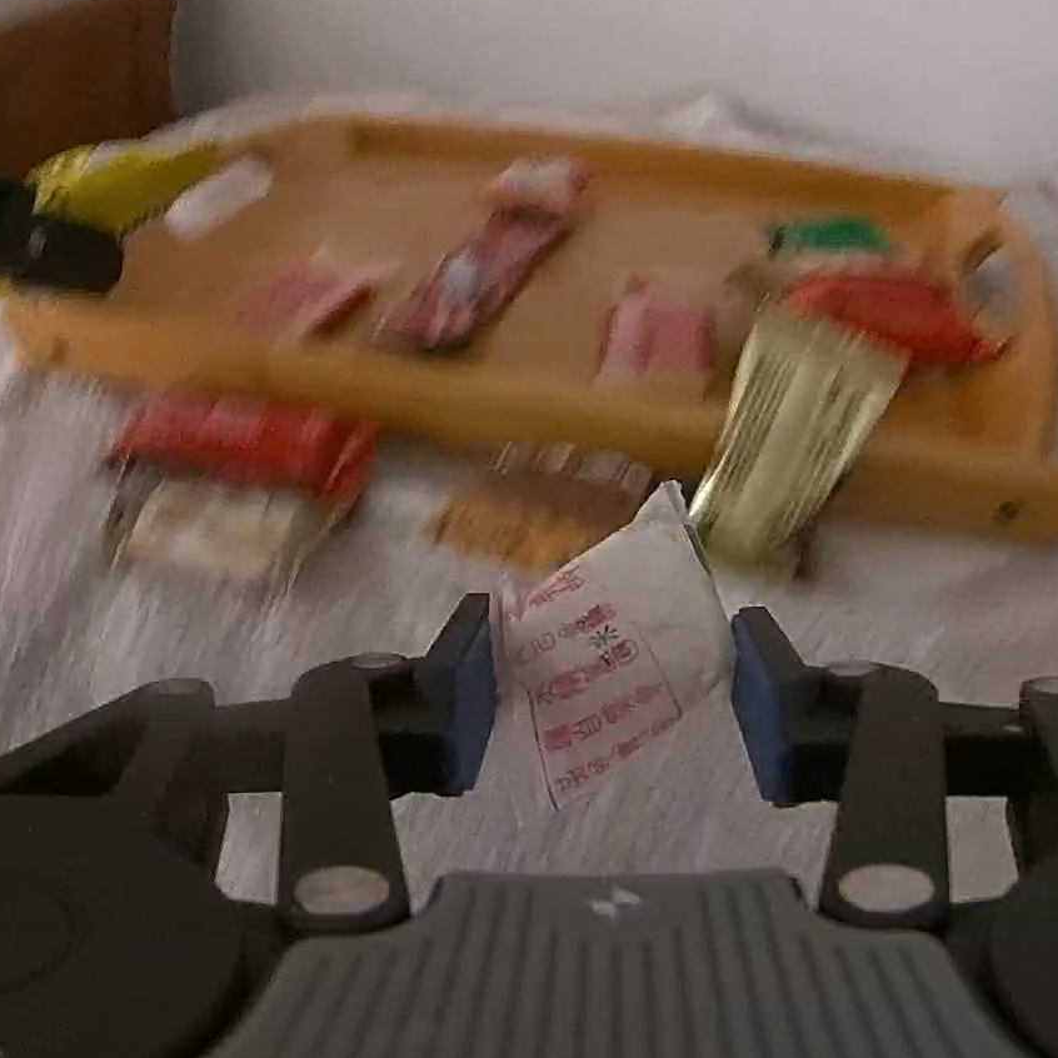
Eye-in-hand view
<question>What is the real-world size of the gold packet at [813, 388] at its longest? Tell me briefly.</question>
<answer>It's 6.5cm long.</answer>
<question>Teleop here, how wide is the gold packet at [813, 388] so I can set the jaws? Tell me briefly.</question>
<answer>Just about 3.3cm.</answer>
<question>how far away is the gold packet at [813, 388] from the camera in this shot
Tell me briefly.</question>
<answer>The gold packet at [813, 388] sits about 23.3cm away.</answer>
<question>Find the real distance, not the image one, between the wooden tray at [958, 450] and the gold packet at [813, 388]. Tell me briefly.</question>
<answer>Just about 4.7cm.</answer>
